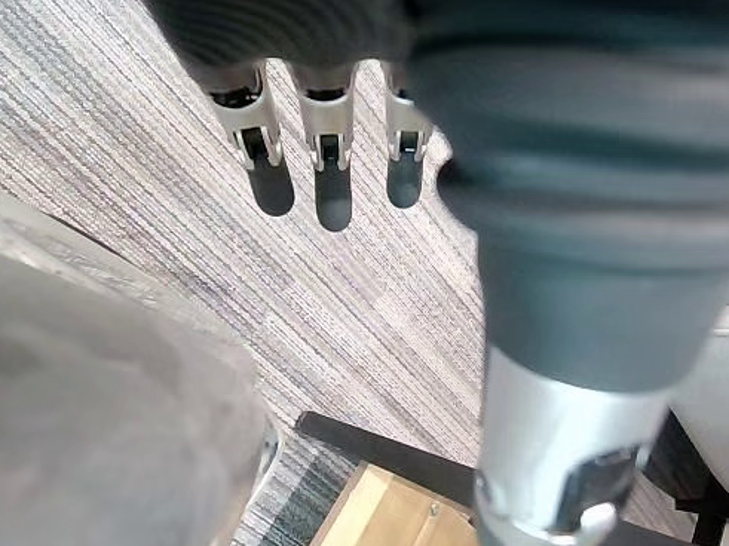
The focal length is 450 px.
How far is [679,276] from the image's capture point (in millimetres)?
47

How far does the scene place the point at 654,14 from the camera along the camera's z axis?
0.127 ft

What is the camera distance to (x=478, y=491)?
0.226ft

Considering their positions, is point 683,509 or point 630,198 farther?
point 683,509

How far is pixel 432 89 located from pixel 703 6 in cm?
2.3

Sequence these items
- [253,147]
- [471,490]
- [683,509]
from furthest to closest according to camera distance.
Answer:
[683,509]
[471,490]
[253,147]

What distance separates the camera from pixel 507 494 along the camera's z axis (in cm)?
6.2

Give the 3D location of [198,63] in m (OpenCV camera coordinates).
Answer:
(-0.032, -0.040, 0.086)

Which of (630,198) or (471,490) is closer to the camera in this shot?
(630,198)

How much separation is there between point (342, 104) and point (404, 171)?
0.151 feet

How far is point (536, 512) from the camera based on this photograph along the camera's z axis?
6.0 cm

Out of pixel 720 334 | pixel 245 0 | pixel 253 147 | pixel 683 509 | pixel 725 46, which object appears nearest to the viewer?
pixel 725 46

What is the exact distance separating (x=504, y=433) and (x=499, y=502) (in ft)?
0.04

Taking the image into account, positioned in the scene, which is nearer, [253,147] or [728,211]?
[728,211]

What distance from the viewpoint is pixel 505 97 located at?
0.04m

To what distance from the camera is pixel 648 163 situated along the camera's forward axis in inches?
1.68

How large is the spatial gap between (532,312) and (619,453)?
0.02 m

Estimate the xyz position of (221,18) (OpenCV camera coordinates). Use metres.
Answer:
(-0.021, -0.038, 0.067)

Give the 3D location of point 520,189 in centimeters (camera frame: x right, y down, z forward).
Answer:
(1.6, -0.8, 4.6)

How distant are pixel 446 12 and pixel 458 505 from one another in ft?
0.85

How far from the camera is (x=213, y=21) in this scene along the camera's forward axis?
2.71 inches

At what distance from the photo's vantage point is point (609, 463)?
57 mm
